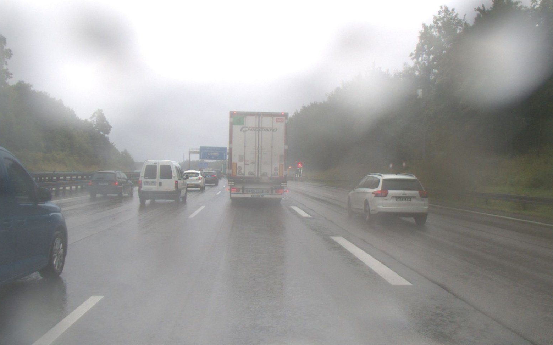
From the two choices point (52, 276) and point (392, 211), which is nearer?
point (52, 276)

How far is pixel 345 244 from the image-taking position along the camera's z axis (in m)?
12.3

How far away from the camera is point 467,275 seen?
849 cm

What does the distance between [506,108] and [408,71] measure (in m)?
13.0

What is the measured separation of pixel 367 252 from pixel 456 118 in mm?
41449

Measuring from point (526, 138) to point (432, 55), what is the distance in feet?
37.8

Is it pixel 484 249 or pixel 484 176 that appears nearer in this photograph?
pixel 484 249

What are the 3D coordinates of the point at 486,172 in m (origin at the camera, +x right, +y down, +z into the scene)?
(12.90, 0.00, 35.37)

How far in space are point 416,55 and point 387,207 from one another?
1598 inches

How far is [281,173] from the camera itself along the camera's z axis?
25.0 meters

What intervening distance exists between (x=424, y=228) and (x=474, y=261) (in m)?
5.91

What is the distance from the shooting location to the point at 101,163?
29.3 metres

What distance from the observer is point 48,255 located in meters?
7.43

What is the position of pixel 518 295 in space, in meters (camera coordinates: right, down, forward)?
(3.06, 1.49, 7.31)

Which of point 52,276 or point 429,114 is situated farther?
point 429,114

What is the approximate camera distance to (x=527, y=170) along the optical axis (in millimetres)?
34062

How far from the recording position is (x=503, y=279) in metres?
8.31

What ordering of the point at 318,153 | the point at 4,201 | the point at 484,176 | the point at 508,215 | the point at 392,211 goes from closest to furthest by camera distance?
1. the point at 4,201
2. the point at 392,211
3. the point at 508,215
4. the point at 318,153
5. the point at 484,176

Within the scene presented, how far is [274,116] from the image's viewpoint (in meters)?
24.8

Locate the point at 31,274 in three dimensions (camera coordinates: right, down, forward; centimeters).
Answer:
(-308, 122, 716)

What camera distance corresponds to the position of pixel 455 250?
442 inches

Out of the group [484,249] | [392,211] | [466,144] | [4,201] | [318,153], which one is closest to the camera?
[4,201]

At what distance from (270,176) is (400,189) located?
9628 millimetres
